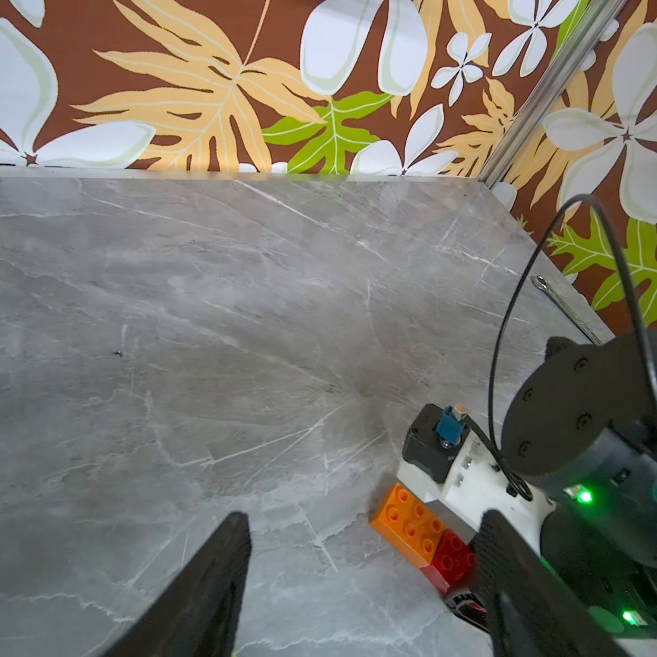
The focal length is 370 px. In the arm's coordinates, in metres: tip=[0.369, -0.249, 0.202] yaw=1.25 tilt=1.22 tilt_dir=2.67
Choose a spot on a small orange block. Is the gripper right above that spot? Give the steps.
Small orange block: at (404, 521)
Where the gripper would land: (248, 613)
Error right in the image ≈ 0.101 m
Error up in the image ≈ 0.055 m
Image right, in the arm's axes = (cos(yaw), sin(yaw)) = (cos(1.25), sin(1.25)) = (0.315, 0.949)
Image up, in the arm's axes = (-sin(yaw), cos(yaw)) = (-0.949, 0.315)
Move = error right * image right + error up * image up = 0.101 * (0.315, 0.949) + 0.055 * (-0.949, 0.315) = (-0.020, 0.113) m
Target = tip + move = (0.369, -0.249) + (-0.020, 0.113) = (0.349, -0.136) m
Length of the move = sqrt((-0.020)^2 + 0.113^2) = 0.115 m
Lined up (within 0.02 m)? 0.115 >= 0.02, so no
